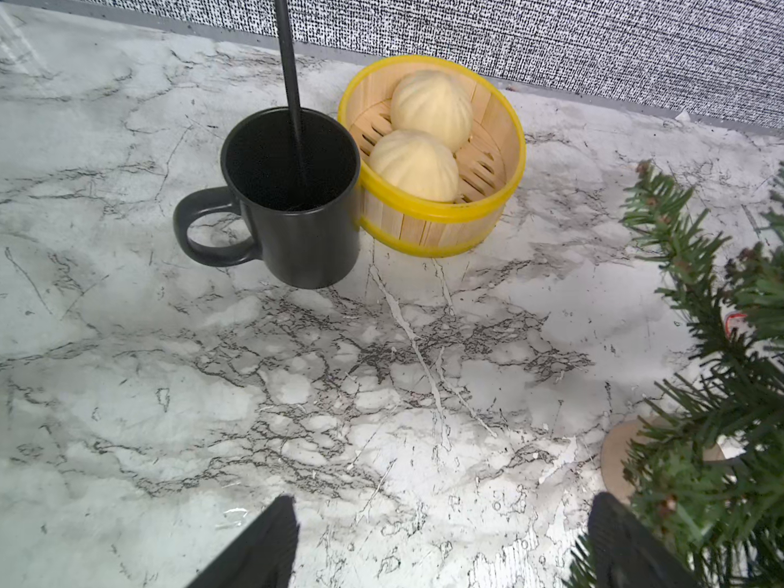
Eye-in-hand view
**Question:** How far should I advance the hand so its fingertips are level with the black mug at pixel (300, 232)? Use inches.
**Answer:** About 6.1 in.

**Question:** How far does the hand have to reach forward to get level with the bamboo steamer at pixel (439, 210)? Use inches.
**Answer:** Roughly 8.3 in ahead of the tips.

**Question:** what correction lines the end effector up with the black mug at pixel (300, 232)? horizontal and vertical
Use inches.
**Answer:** 3.3 in left and 1.1 in up should do it.

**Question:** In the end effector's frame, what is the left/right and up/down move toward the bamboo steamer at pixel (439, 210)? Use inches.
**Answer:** Translate 0.1 in right and 1.1 in up.

